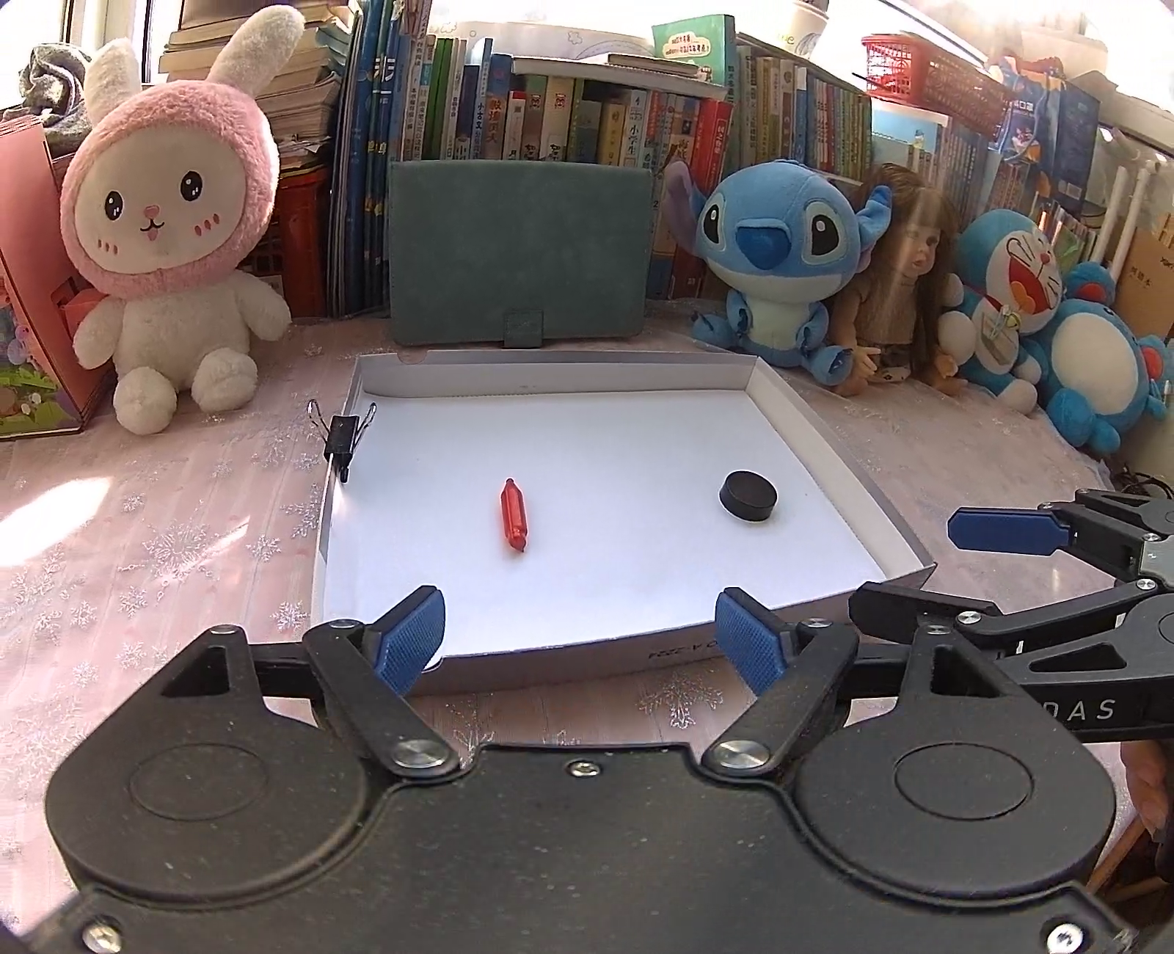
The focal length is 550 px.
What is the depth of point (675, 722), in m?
0.206
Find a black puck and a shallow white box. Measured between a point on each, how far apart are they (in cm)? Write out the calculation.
Black puck: pixel (749, 497), depth ~ 30.7 cm
Shallow white box: pixel (837, 455), depth ~ 33.1 cm
Difference across the image ~ 7.4 cm
Depth difference = 33.1 - 30.7 = 2.4 cm
Total distance = sqrt(difference across the image**2 + depth difference**2) = sqrt(7.4**2 + 2.4**2) = 7.8 cm
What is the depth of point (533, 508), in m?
0.292
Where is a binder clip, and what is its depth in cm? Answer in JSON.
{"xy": [343, 435], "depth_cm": 26.6}
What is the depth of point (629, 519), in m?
0.296
